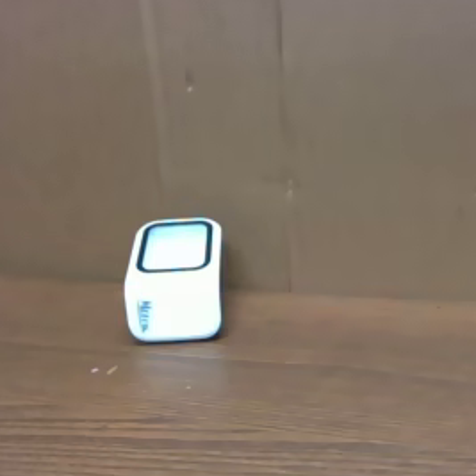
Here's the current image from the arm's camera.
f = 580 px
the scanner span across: 92 millimetres
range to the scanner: 544 millimetres
